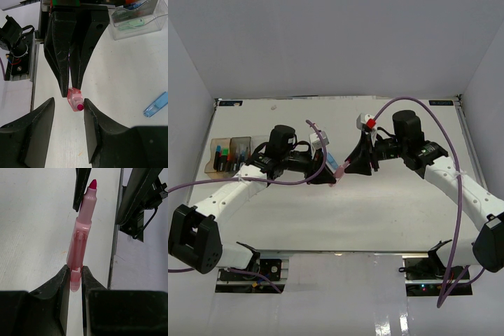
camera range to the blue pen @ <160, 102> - 36cm
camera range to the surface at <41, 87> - 45cm
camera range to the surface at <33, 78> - 47cm
